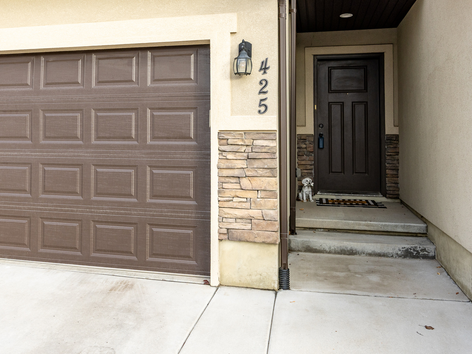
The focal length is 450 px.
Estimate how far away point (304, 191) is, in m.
6.96
